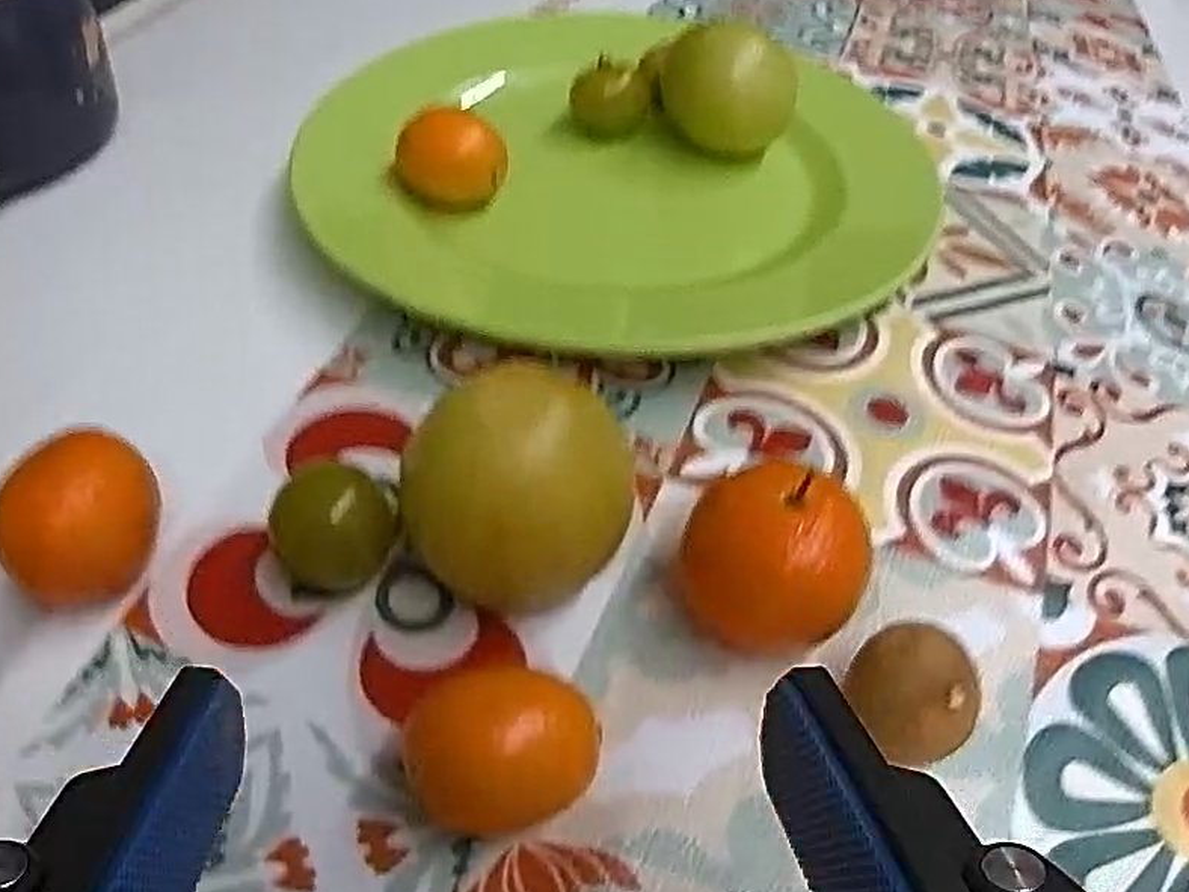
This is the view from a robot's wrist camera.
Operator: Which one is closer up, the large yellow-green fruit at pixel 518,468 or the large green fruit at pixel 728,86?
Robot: Should be the large yellow-green fruit.
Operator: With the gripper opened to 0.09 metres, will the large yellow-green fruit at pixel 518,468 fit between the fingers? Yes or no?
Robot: yes
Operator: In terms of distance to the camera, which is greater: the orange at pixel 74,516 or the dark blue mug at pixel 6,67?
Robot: Looks like the dark blue mug.
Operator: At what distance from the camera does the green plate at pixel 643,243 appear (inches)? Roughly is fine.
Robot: It's 11 inches away.
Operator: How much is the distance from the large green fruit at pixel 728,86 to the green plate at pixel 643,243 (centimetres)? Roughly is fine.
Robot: ~7 centimetres
